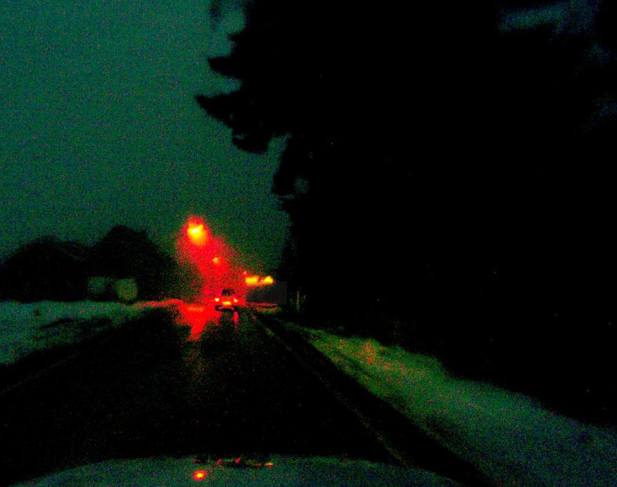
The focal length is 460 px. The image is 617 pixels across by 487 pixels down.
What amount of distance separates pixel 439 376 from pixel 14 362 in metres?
7.22

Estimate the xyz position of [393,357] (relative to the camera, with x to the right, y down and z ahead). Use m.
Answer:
(1.43, 1.97, 8.30)

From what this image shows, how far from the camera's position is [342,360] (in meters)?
8.63

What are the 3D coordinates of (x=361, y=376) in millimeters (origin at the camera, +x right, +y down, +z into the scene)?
(769, 2010, 7174)

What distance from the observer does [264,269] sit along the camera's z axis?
105 feet

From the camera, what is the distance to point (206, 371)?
754 centimetres

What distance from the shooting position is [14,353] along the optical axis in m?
8.08

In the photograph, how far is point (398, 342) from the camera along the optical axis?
9.61 m

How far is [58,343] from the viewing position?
10.2m

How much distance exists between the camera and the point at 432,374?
6.98 metres

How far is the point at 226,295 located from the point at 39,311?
64.6 feet

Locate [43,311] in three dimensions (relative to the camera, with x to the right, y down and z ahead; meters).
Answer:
(-6.47, 1.62, 10.33)

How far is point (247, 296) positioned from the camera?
3171 centimetres

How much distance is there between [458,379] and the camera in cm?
648

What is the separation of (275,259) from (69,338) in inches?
845
